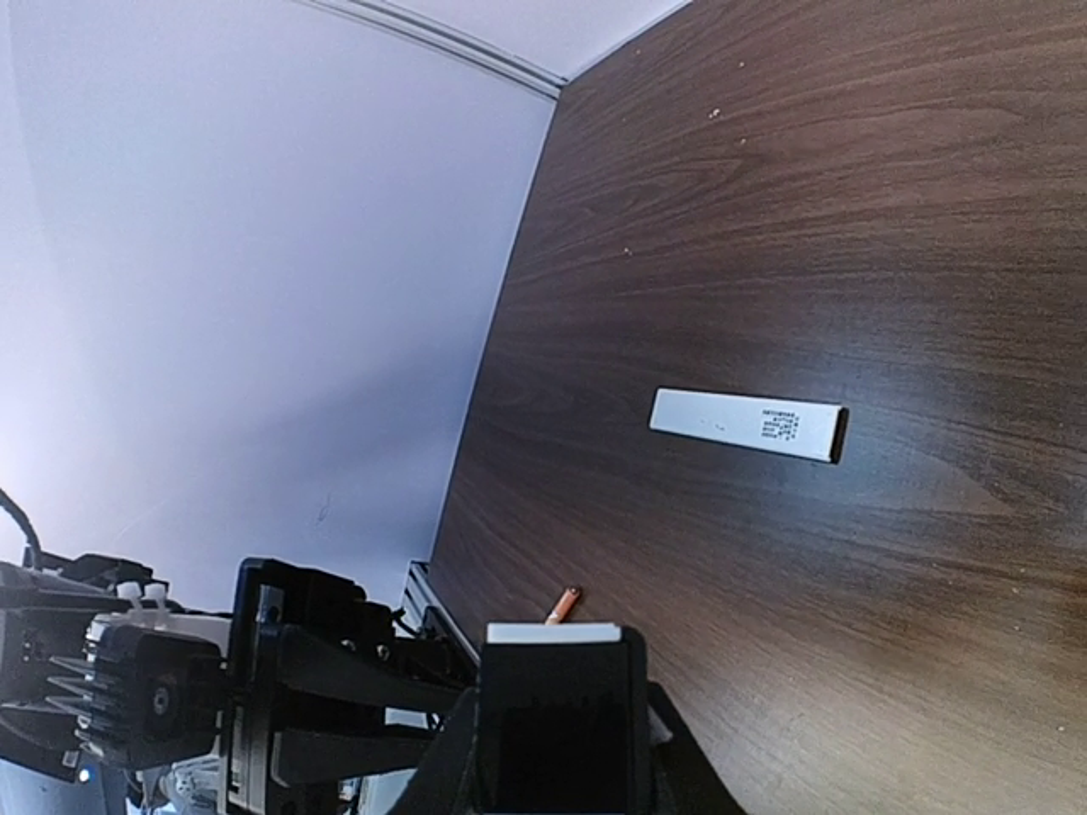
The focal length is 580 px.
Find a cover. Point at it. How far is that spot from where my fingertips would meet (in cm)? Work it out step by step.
Where the fingertips would meet: at (561, 712), depth ≈ 9.2 cm
Cover: at (748, 421), depth ≈ 31.7 cm
Ahead = object depth - fingertip depth = 31.7 - 9.2 = 22.5 cm
Right of the fingertips ≈ 11.1 cm
Down from the fingertips ≈ -4.4 cm
Total distance = √(ahead² + right² + down²) = √(22.5² + 11.1² + (-4.4)²) = 25.5 cm
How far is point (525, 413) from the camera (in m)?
0.578
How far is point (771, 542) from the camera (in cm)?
28.5
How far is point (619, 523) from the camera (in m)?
0.406
